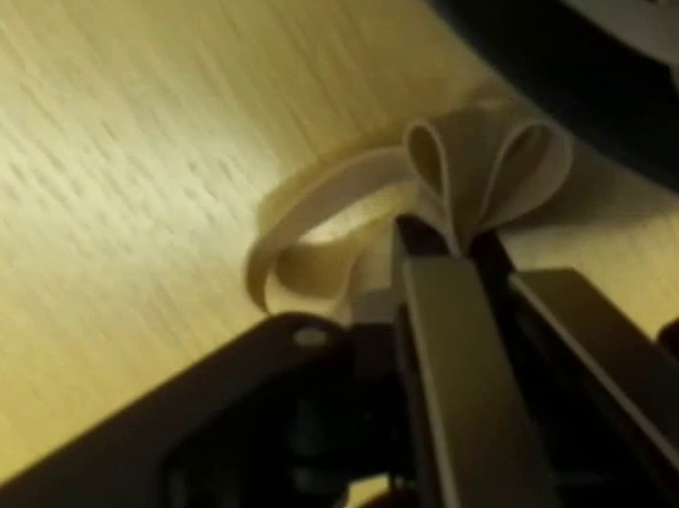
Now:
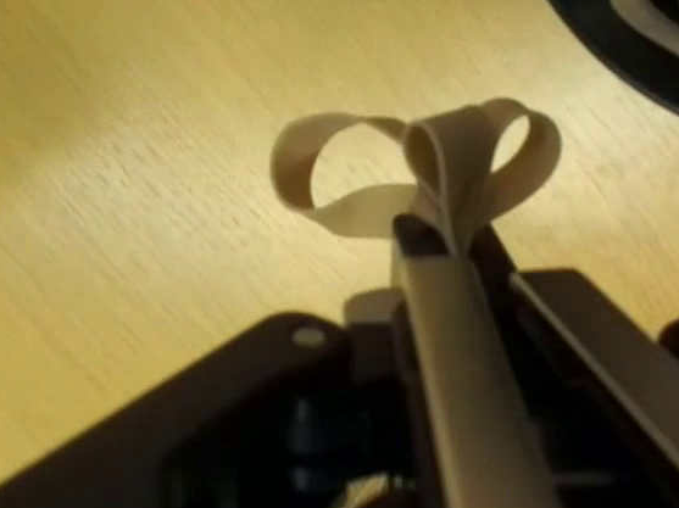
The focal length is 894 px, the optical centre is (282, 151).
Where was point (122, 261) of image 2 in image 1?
out of view
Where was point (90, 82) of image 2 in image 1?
out of view
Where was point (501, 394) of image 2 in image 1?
on the gripper
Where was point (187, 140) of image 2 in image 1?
out of view
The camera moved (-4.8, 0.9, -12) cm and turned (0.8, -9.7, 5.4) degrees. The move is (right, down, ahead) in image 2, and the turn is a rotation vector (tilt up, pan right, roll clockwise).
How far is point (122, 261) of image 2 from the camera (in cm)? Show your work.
Match in image 1: out of view, so can't triangulate
Depth by eye ≈ 34.7 cm
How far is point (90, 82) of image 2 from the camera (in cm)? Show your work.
Match in image 1: out of view, so can't triangulate
Depth by eye ≈ 32.1 cm
